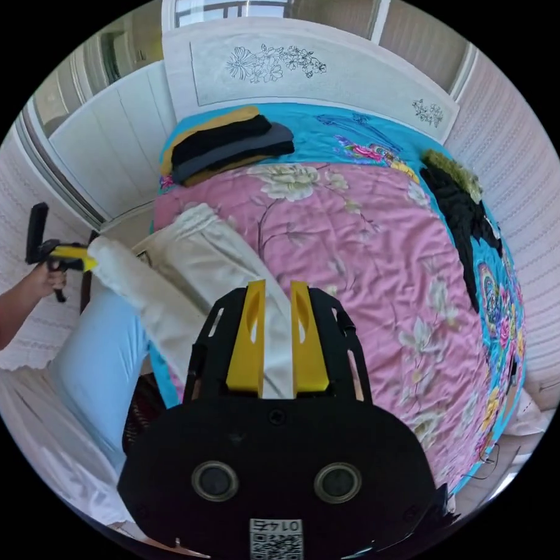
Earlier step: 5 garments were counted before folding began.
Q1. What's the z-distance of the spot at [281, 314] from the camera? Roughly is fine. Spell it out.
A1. twenty-eight centimetres

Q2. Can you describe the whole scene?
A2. A bed with pink and blue floral bedding stands against a white headboard decorated with flowers. A stack of folded clothes, a pair of off-white pants and some dark clothing lie on it. On the left, a person's hand holds a black and yellow tool next to the pants, and a black gripper with yellow jaws fills the foreground.

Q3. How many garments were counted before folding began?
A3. 5 garments

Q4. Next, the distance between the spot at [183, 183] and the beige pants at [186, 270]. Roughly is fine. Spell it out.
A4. twenty-seven centimetres

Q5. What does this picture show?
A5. A gripper with yellow jaws is held over a bed with a pink floral cover, where a pair of pale pants is laid out beside other clothes.

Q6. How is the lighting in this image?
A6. Bright and fairly even

